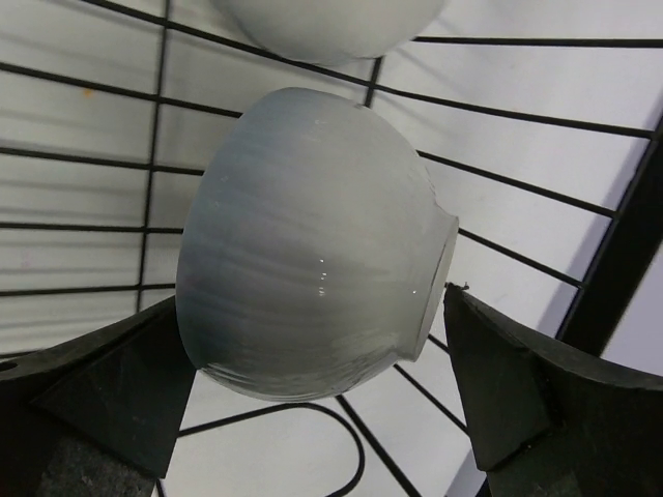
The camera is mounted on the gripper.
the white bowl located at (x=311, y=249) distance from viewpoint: 9 centimetres.
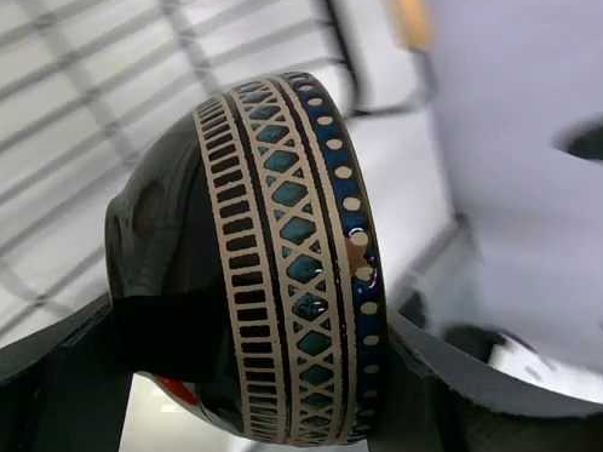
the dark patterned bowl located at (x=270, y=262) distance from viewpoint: 10 centimetres.
